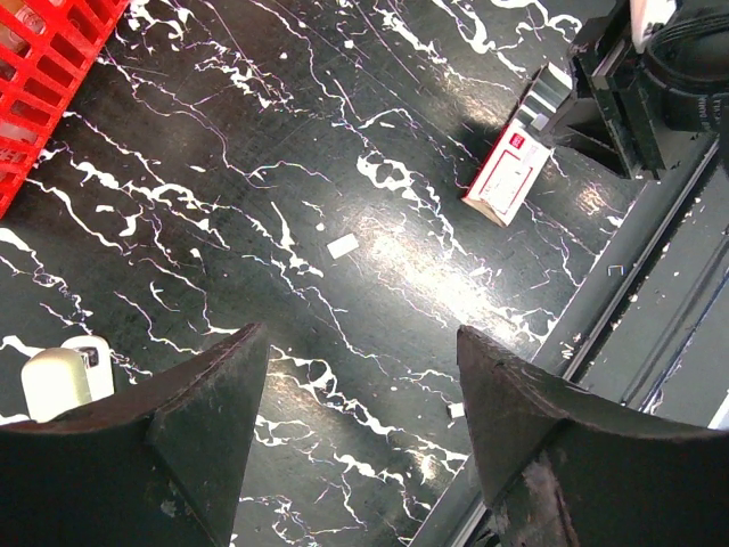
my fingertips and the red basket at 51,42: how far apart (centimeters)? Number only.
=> 25.1
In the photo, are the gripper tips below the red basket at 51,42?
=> yes
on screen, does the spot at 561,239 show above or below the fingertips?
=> above
